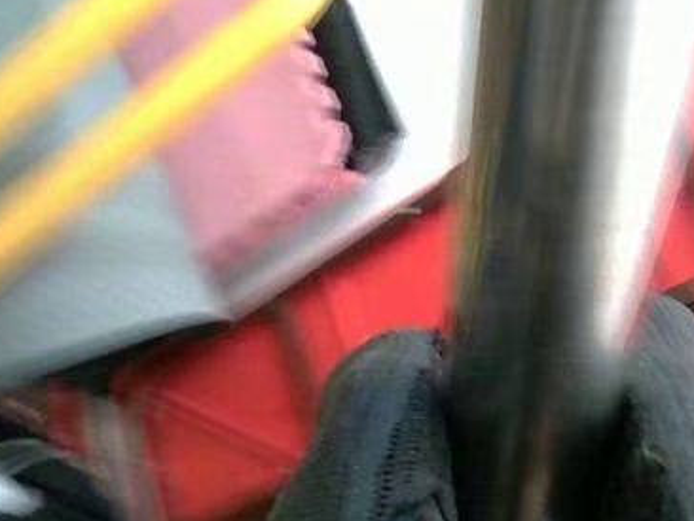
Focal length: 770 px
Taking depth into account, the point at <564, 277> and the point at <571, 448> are 2 cm apart.
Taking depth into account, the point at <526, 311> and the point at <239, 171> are 87 cm apart.
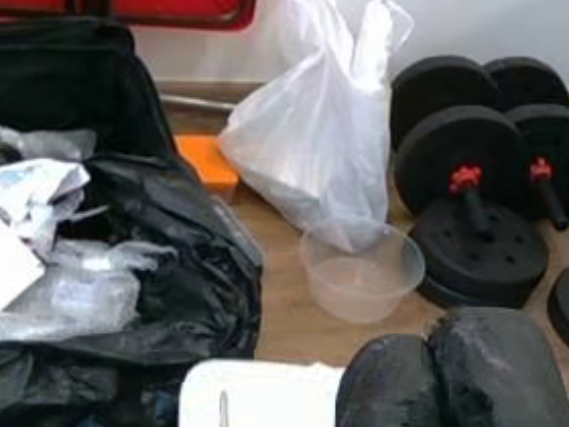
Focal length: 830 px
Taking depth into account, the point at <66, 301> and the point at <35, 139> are 22 cm apart.
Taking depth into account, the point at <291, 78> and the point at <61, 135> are 38 cm apart.
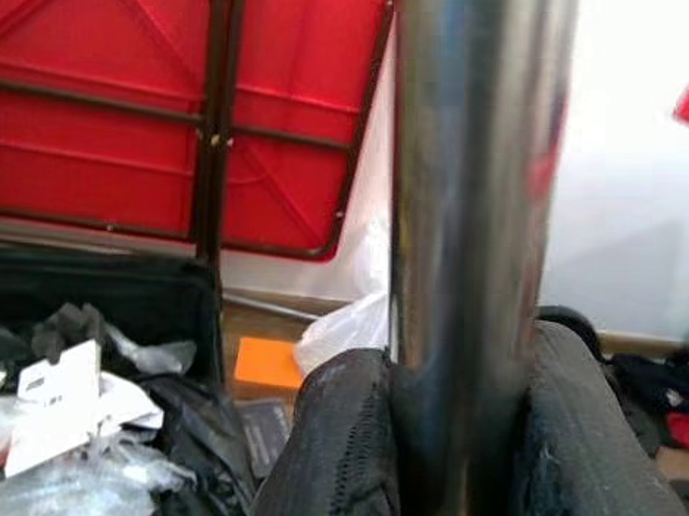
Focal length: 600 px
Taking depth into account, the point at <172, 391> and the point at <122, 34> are 54 cm apart.
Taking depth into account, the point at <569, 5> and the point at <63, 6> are 96 cm apart.
